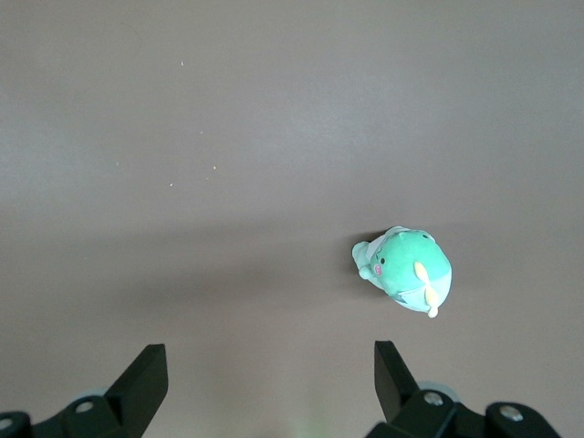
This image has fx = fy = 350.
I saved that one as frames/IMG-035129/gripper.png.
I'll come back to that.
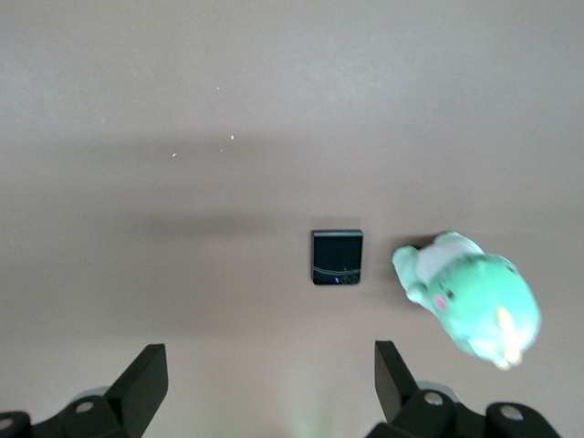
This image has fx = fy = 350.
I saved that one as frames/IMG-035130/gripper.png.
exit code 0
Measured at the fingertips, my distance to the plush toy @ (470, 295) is 26.6 centimeters.
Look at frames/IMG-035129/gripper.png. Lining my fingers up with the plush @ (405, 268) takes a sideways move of 15.7 centimeters to the right.
